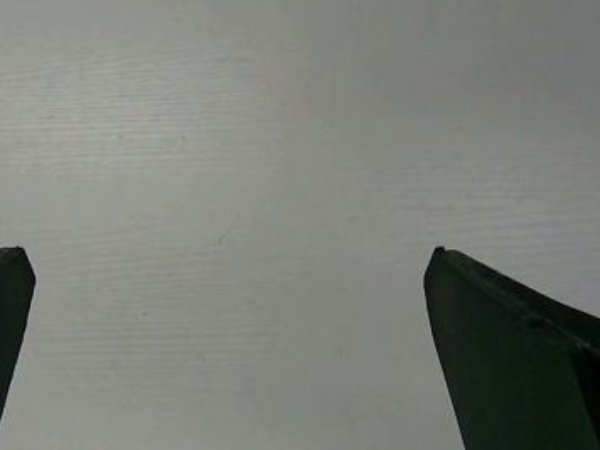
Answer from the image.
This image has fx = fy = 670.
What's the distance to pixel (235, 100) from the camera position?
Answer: 15.5 inches
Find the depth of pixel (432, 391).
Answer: 14.9 inches
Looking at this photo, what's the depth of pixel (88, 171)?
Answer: 15.7 inches
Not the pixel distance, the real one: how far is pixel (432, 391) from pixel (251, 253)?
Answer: 4.9 inches
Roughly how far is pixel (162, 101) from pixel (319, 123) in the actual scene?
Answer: 3.8 inches
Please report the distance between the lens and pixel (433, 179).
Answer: 15.1 inches
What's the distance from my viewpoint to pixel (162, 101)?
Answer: 15.6 inches
